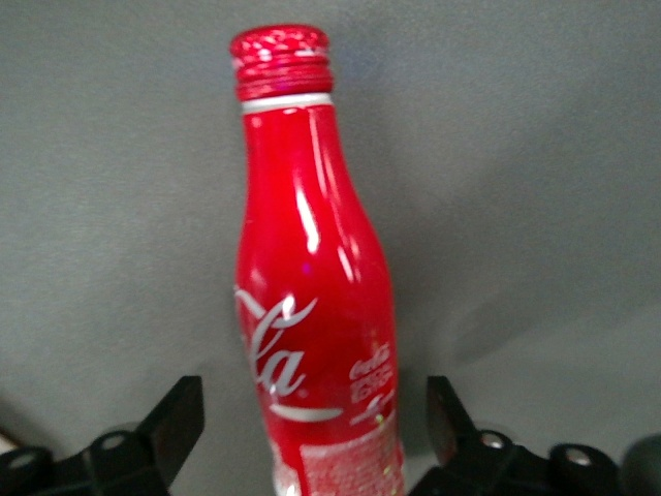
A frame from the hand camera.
What is the distance between the camera and the coke bottle at (310, 300)? Tell me briefly. I'd estimate 114 mm.
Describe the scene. A shiny red Coca-Cola bottle with a red cap is in front of a plain grey surface. Black gripper fingers reach in from the lower left and lower right, on either side of the bottle. The image is slightly blurry.
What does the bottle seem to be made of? It seems to be made of metal, probably aluminium.
Distance of the coke bottle at (310, 300) relative to pixel (312, 247)? Tell me briefly. That's roughly 15 mm.
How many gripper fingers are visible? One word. Two
